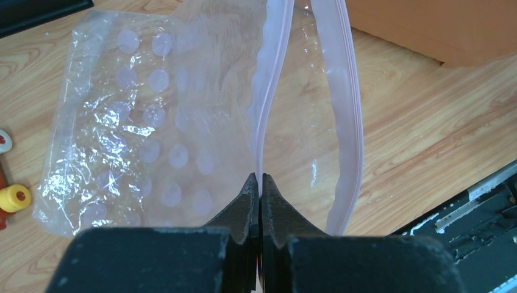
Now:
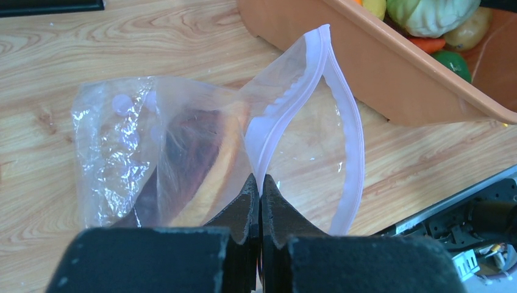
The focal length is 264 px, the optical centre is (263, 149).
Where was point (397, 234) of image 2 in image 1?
[471, 201]
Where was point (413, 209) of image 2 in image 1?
[488, 169]
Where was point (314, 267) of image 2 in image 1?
on the gripper
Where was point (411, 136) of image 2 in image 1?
[475, 78]
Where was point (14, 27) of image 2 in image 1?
[15, 45]
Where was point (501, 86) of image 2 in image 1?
out of view
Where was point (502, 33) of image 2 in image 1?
out of view
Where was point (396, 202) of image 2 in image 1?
[465, 163]
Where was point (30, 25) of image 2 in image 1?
[27, 40]
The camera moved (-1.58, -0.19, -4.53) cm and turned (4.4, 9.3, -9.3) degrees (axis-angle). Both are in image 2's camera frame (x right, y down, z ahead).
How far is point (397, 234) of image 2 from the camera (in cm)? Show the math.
Same point in image 1: (471, 201)
Lens distortion: small
With the camera's turn undone = (471, 201) rotated by (-4.4, -9.3, 9.3) degrees = (401, 243)
Shift in y = 243 − 234 = 9 px, too small to triangulate
Estimated depth ≈ 40.3 cm
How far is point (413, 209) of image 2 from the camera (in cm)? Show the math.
Same point in image 1: (488, 169)
Lens distortion: small
With the camera's turn undone = (488, 169) rotated by (-4.4, -9.3, 9.3) degrees = (418, 216)
Shift in y = 216 − 209 = 7 px, too small to triangulate
Estimated depth ≈ 41.0 cm
